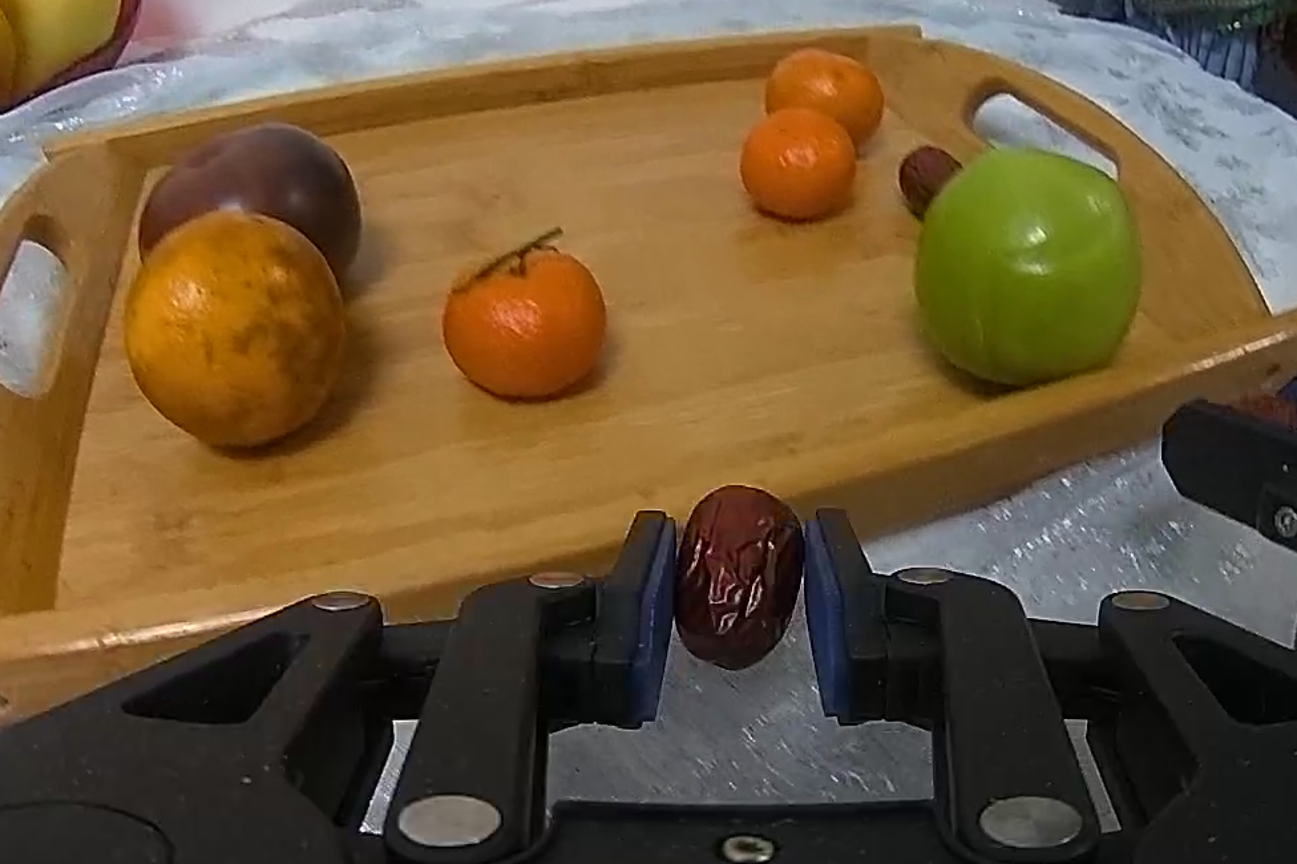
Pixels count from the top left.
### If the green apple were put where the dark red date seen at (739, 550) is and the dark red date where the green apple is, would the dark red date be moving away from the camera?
Yes

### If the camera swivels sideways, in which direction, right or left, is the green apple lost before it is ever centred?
Left

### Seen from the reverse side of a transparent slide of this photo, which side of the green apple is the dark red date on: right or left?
Right

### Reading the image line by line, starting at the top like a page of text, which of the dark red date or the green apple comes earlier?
The green apple

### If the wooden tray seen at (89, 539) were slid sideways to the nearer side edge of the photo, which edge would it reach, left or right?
Left

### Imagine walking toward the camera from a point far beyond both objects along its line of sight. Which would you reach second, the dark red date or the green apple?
The dark red date

